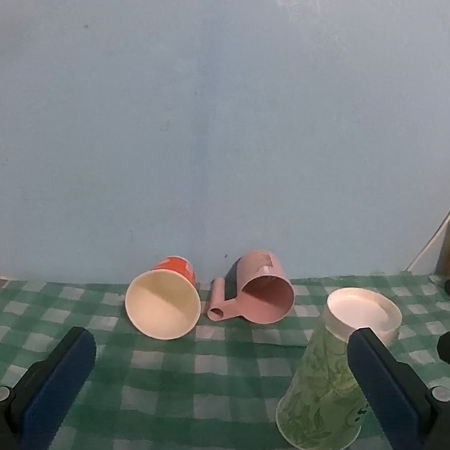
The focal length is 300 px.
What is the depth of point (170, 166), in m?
0.41
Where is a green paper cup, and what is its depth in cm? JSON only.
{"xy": [322, 408], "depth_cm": 19.6}
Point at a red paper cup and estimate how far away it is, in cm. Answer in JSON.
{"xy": [162, 300], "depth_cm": 38.1}
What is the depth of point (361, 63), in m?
0.38
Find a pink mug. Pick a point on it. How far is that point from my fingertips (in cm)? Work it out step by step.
Where the fingertips would meet: pixel (219, 319), depth ~ 13.1 cm
Pink mug: pixel (264, 300), depth ~ 42.3 cm
Forward = object depth - fingertip depth = 42.3 - 13.1 = 29.2 cm
Right of the fingertips ~ 6.3 cm
Down from the fingertips ~ 5.1 cm
Distance = sqrt(forward**2 + right**2 + down**2) = sqrt(29.2**2 + 6.3**2 + 5.1**2) = 30.3 cm
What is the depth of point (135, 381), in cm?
27.8
